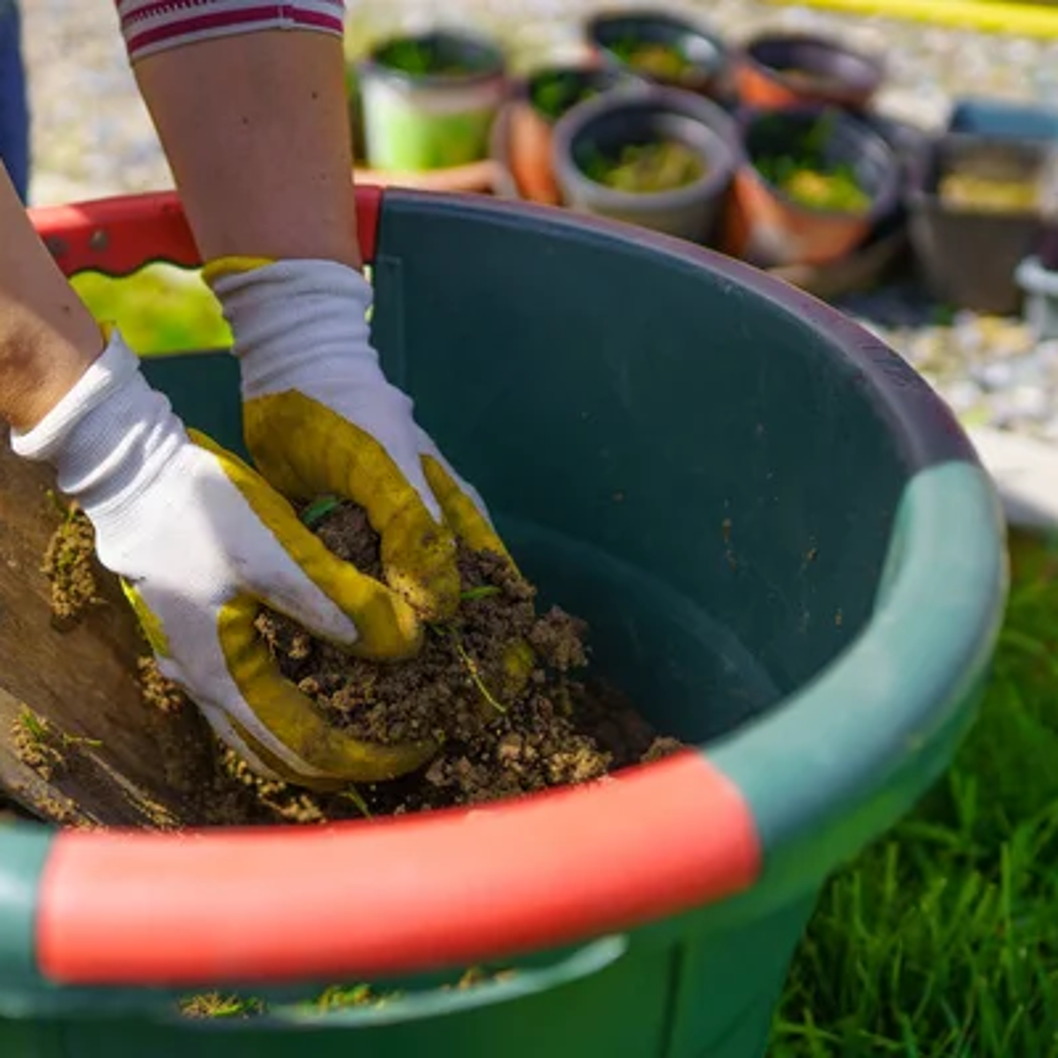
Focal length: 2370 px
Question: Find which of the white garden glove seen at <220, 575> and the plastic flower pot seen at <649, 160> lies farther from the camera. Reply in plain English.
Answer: Comparing the white garden glove seen at <220, 575> with the plastic flower pot seen at <649, 160>, the object at greater depth is the plastic flower pot.

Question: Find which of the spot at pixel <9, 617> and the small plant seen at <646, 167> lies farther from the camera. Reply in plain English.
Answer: Comparing the spot at pixel <9, 617> with the small plant seen at <646, 167>, the object at greater depth is the small plant seen at <646, 167>.

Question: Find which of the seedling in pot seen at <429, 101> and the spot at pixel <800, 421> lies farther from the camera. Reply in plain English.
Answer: Comparing the seedling in pot seen at <429, 101> with the spot at pixel <800, 421>, the object at greater depth is the seedling in pot seen at <429, 101>.

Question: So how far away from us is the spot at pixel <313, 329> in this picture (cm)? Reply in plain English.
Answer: The z-distance from the camera to the spot at pixel <313, 329> is 109.3 cm.

